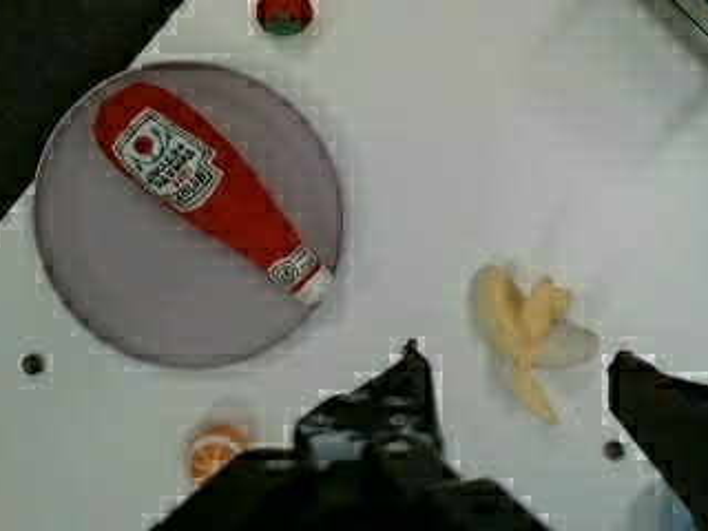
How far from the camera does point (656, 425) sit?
0.15 metres

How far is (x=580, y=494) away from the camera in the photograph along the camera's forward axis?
1.854 ft

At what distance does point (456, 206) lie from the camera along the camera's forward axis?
0.57 metres

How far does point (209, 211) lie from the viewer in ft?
1.74

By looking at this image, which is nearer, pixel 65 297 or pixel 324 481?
pixel 324 481

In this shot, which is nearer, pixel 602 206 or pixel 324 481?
pixel 324 481

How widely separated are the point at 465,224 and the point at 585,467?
22.7cm

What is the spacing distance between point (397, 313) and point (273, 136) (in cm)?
18.1

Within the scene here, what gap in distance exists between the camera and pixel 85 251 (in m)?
0.59

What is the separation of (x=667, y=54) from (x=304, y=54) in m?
0.31

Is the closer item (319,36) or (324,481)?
(324,481)

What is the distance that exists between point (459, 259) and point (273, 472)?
0.48m

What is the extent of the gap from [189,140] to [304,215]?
4.32 inches

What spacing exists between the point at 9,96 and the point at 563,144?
3.581ft

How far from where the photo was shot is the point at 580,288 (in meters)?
0.57

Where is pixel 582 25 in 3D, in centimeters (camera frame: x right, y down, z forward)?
(19.5, -20.5, 57.3)

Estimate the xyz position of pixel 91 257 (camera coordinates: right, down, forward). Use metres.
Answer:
(-0.220, -0.007, 0.588)

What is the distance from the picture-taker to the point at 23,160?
1285 mm

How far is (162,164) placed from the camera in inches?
20.47

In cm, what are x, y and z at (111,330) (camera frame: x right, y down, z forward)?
(-20.1, 5.4, 58.3)

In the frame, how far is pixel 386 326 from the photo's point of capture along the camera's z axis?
57.6 cm
